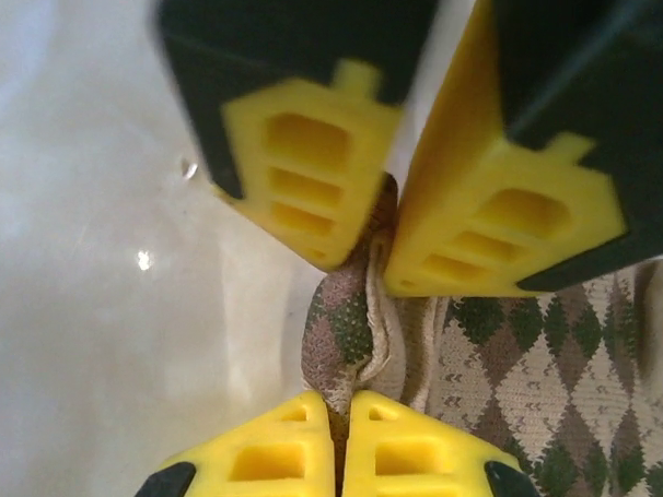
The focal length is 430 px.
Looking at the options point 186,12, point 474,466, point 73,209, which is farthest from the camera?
point 73,209

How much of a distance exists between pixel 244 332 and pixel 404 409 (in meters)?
0.039

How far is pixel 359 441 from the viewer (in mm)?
69

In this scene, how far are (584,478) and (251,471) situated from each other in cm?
10.6

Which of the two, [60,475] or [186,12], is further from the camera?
[60,475]

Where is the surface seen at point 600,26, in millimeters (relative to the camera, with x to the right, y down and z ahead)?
(20, -17, 32)

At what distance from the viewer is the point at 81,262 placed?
8.4 cm

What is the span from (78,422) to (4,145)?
2.15 inches

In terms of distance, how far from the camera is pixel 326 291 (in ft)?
0.290

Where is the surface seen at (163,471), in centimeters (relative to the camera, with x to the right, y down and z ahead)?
(-2.4, 3.2, 6.0)

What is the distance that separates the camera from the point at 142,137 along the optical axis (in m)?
0.093

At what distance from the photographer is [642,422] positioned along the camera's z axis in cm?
13.7

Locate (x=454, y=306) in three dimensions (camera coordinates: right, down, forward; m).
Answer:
(0.032, 0.015, 0.111)

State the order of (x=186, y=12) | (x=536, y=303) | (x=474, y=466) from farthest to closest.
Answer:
(x=536, y=303) → (x=474, y=466) → (x=186, y=12)

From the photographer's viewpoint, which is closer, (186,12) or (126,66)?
(186,12)

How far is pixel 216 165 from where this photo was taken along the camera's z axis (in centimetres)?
6.0

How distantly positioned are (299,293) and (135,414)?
1.71 inches

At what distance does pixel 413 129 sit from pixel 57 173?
92mm

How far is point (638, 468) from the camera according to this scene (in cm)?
13.4

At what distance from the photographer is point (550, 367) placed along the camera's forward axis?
4.82 inches

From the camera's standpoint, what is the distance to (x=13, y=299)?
0.078 m

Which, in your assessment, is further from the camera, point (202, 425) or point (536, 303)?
point (536, 303)

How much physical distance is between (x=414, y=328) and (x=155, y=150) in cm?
7.0
